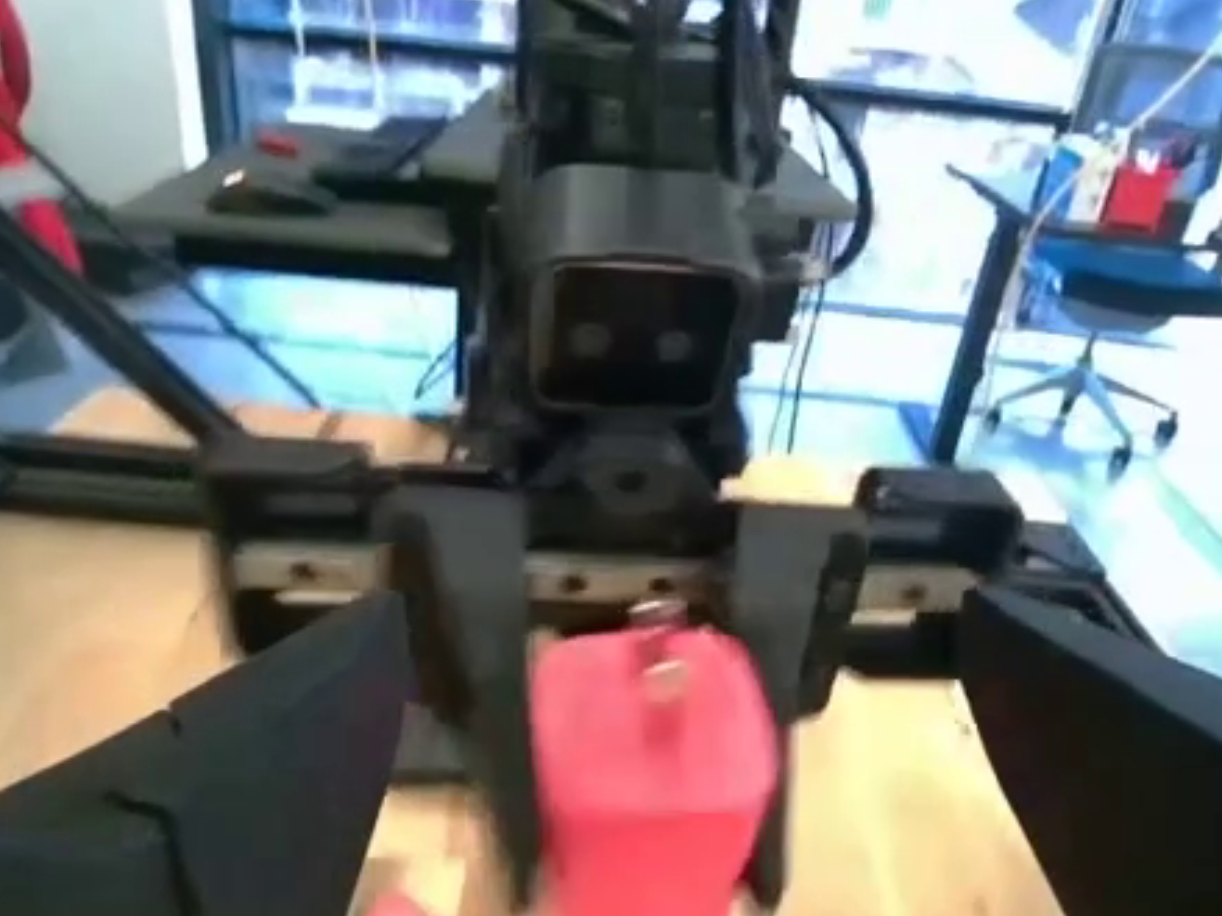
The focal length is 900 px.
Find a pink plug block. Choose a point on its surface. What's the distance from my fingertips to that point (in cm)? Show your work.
Where the fingertips would meet: at (703, 621), depth ≈ 10.9 cm
Pink plug block: at (649, 716), depth ≈ 12.2 cm
Ahead = object depth - fingertip depth = 12.2 - 10.9 = 1.3 cm
Right of the fingertips ≈ -0.6 cm
Down from the fingertips ≈ 1.5 cm
Total distance = √(ahead² + right² + down²) = √(1.3² + (-0.6)² + 1.5²) = 2.1 cm
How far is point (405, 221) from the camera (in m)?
0.991
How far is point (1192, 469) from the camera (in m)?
2.785
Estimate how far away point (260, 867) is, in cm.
7.0
